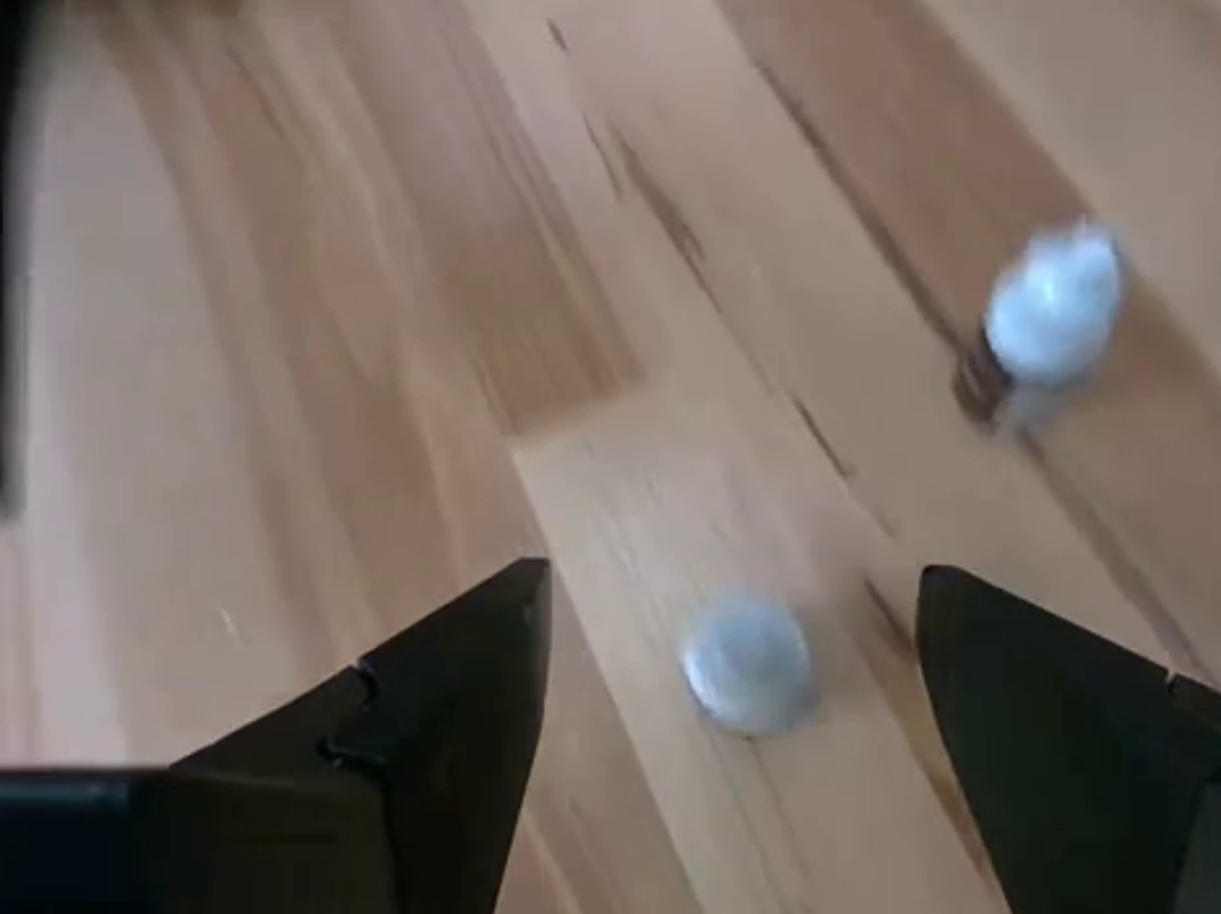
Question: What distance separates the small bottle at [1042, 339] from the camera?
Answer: 13.3cm.

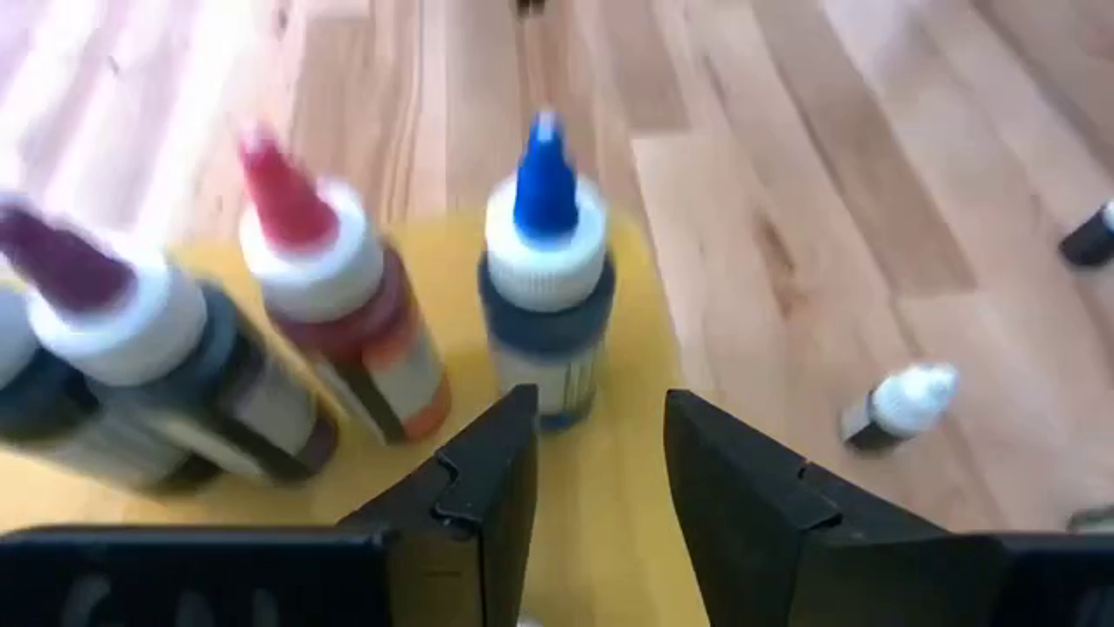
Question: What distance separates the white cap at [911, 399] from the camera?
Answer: 16.6cm.

